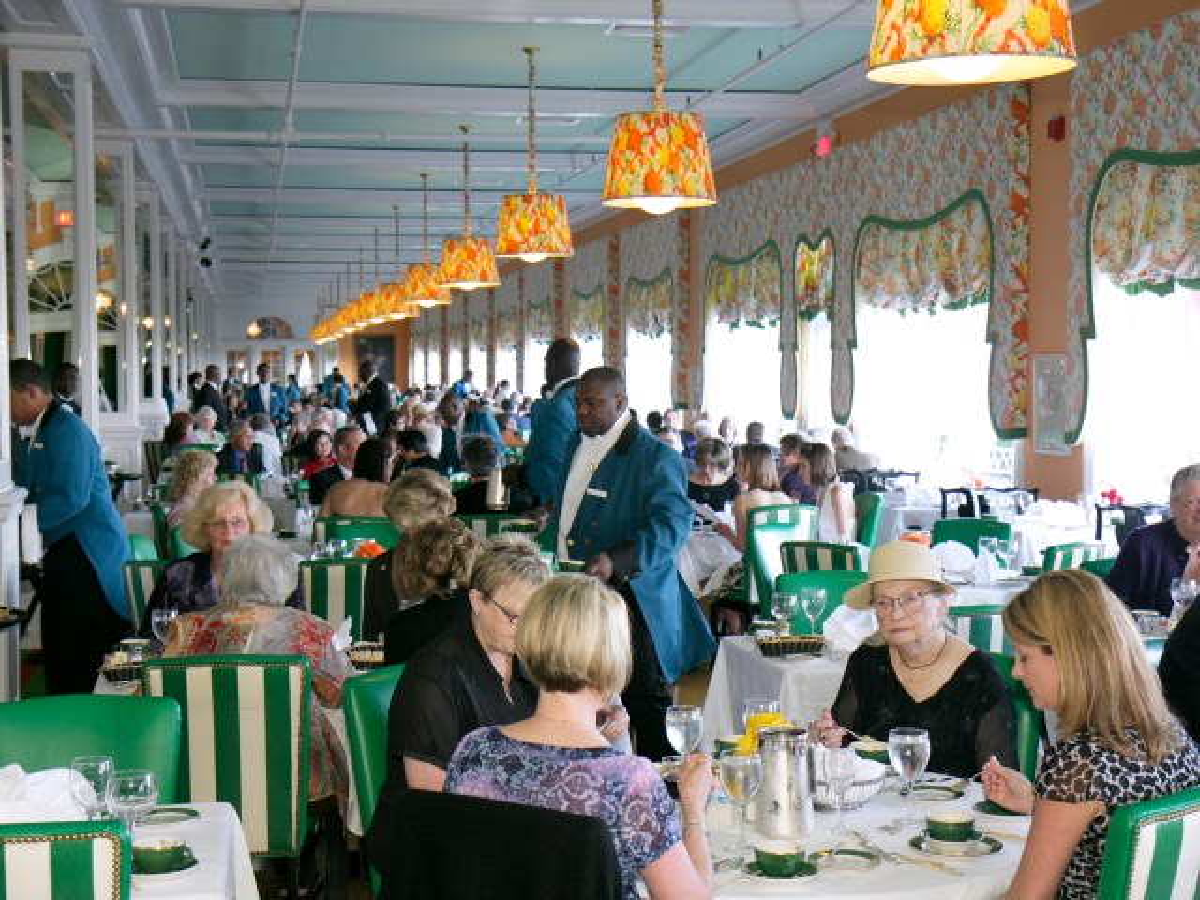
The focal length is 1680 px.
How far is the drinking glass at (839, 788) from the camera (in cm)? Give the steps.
Endpoints: (838, 747), (838, 835)
Real span ≈ 17.2 cm
Apparent span = 835 − 747 = 88 px
Distance = focal length × real span / apparent span = 1680 × 17.2 / 88 = 328.4 cm
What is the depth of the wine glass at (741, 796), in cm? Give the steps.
Endpoints: (741, 754), (738, 851)
Real span ≈ 17.7 cm
Apparent span = √((741 − 738)² + (851 − 754)²) = 97 px
Distance = focal length × real span / apparent span = 1680 × 17.7 / 97 = 306.6 cm
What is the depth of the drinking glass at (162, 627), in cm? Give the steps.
Endpoints: (163, 608), (163, 646)
Real span ≈ 10.8 cm
Apparent span = 646 − 608 = 38 px
Distance = focal length × real span / apparent span = 1680 × 10.8 / 38 = 477.5 cm
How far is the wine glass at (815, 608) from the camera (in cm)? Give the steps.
Endpoints: (814, 588), (812, 635)
Real span ≈ 15.6 cm
Apparent span = √((814 − 812)² + (635 − 588)²) = 47 px
Distance = focal length × real span / apparent span = 1680 × 15.6 / 47 = 557.6 cm
